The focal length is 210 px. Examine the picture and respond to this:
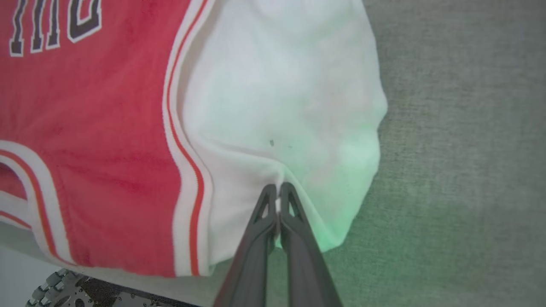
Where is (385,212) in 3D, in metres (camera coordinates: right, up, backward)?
(0.055, -0.029, -0.102)

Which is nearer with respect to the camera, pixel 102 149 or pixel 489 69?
pixel 489 69

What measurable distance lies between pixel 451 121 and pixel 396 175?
0.034 metres

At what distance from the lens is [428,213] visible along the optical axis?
0.322ft

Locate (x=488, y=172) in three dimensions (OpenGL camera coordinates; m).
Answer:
(0.099, -0.009, -0.091)

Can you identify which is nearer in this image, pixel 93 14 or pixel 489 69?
pixel 489 69

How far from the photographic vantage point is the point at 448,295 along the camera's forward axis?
98mm

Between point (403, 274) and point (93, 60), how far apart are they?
21.4 cm

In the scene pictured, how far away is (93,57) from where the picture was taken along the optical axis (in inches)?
4.91

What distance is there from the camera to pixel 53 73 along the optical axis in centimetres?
13.0

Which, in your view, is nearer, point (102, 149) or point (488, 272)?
point (488, 272)

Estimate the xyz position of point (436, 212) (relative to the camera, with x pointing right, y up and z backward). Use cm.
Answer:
(7.8, -2.8, -9.7)

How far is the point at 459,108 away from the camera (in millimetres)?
92

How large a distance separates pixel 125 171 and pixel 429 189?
16.3cm

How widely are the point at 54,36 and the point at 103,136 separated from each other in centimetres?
8.3

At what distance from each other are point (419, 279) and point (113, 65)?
0.676 ft

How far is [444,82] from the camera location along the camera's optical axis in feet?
0.305

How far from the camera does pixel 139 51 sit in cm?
12.0

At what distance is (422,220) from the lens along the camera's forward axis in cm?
9.9

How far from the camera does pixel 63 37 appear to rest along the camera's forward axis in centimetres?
12.9

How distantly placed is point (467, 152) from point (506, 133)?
18 mm
